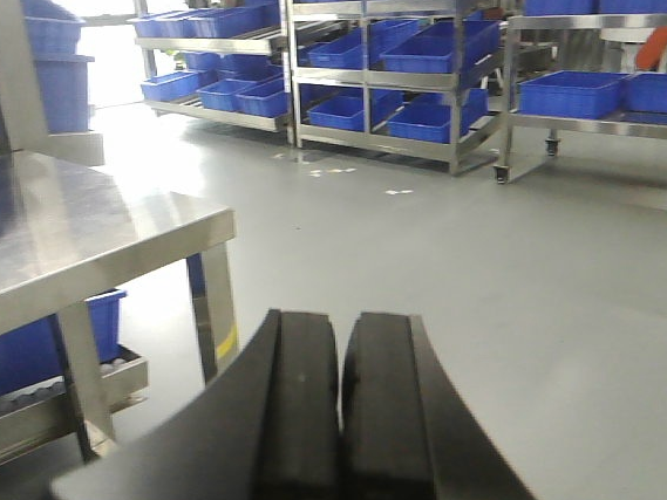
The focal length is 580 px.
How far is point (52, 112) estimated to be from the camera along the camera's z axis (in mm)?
1121

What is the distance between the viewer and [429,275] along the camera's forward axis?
2117 mm

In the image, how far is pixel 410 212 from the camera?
2.718m

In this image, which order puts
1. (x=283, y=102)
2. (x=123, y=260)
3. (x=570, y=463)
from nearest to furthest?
(x=123, y=260) → (x=570, y=463) → (x=283, y=102)

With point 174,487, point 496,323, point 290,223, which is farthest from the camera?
point 290,223

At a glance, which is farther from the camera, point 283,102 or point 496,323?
point 283,102

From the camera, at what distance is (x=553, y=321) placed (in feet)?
5.891

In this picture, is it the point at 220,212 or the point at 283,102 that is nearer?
the point at 220,212

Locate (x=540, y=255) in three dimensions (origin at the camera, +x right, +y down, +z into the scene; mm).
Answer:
(789, 21, 2230)

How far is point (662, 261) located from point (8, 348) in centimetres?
209.4

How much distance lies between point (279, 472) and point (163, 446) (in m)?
0.015

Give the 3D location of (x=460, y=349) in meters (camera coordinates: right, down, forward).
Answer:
(0.362, 0.285, 1.683)

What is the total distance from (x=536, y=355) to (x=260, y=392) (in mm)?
1677

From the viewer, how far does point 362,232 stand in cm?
253.6

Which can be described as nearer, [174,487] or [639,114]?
[174,487]

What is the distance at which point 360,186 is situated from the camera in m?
3.114

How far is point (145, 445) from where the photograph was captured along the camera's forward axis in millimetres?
75

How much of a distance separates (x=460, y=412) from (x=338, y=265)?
2156mm

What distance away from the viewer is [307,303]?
6.519ft

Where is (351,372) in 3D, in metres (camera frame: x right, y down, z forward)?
(0.003, 0.021, 0.098)

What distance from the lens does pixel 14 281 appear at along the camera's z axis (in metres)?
0.528

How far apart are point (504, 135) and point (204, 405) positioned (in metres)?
3.071
